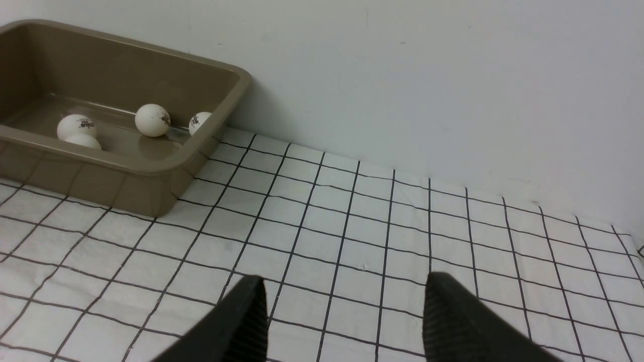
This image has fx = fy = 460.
Input: Tell which is farther away: the point at column 150, row 16 or the point at column 284, row 334.
Options: the point at column 150, row 16 | the point at column 284, row 334
Output: the point at column 150, row 16
Input: Need to know the nearer one: the point at column 479, row 203 or the point at column 359, row 303.
Options: the point at column 359, row 303 | the point at column 479, row 203
Output: the point at column 359, row 303
Input: Which one is less deep in the scene, the point at column 115, row 330 or the point at column 520, row 157?
Options: the point at column 520, row 157 | the point at column 115, row 330
Output: the point at column 115, row 330
Input: does the point at column 393, row 325 sit further than 0.84 metres away from the lens
Options: Yes | No
Output: No
Input: Quick check: how far is the point at column 359, row 303 from the point at column 284, row 334?
Options: 0.078 metres | 0.163 metres | 0.710 metres | 0.341 metres
Output: 0.078 metres
